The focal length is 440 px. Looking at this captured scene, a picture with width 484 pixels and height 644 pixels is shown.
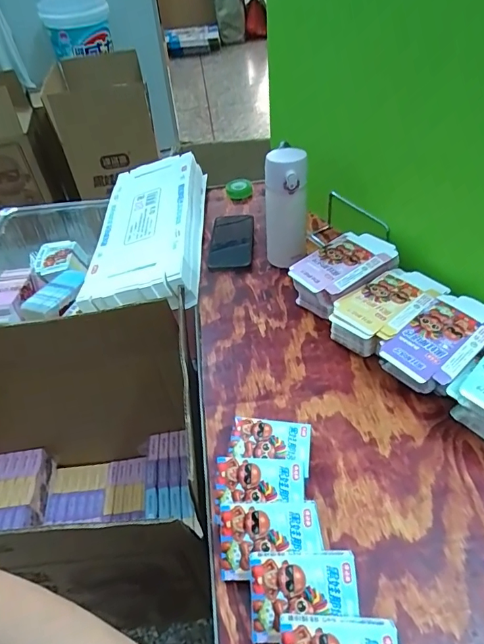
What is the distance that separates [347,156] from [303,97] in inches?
7.34

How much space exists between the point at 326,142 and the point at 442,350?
24.01 inches

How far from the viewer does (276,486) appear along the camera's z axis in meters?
0.446

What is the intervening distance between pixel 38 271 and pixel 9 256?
0.091 m

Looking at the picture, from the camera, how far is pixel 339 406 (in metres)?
0.553

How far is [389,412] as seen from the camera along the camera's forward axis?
540mm

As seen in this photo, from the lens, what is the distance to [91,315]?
2.205 feet

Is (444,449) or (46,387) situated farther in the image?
(46,387)

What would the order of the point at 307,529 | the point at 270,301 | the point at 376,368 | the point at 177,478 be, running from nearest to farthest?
the point at 307,529 < the point at 376,368 < the point at 270,301 < the point at 177,478

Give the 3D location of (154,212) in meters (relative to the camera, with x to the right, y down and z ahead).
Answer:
(-0.171, -0.214, 0.850)

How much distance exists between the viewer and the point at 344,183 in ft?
3.516

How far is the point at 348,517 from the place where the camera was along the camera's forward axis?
456 millimetres

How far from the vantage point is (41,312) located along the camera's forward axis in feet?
2.806

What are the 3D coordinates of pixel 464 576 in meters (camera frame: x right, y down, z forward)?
(0.208, 0.238, 0.409)

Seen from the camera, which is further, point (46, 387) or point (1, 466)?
point (1, 466)

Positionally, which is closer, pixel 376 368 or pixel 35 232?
pixel 376 368

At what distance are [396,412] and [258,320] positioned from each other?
24.1 cm

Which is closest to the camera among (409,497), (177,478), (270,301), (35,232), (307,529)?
(307,529)

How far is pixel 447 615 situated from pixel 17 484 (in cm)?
91.2

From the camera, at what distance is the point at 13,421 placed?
0.895 metres

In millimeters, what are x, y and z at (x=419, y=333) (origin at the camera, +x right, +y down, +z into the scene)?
(223, 15, 548)

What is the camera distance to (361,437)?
51.9 centimetres

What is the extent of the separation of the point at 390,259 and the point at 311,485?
34.9 cm
